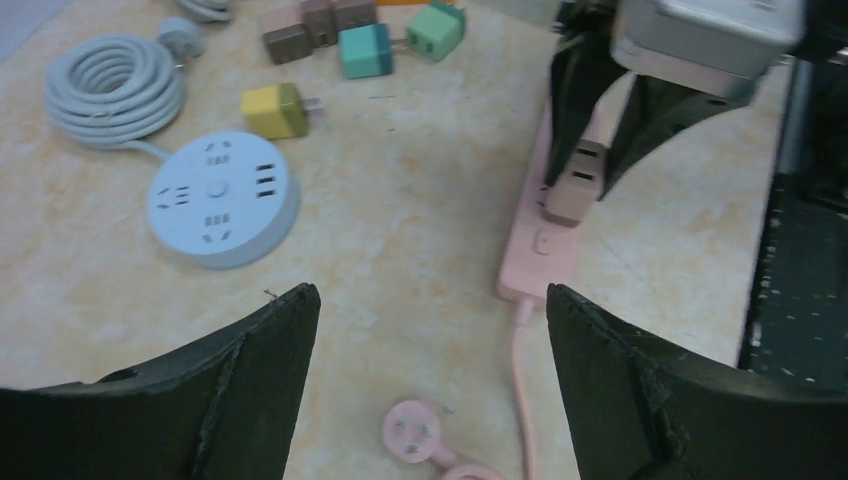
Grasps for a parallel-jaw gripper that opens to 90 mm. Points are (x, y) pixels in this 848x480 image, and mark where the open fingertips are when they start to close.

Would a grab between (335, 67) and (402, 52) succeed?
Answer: Yes

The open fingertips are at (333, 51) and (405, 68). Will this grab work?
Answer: Yes

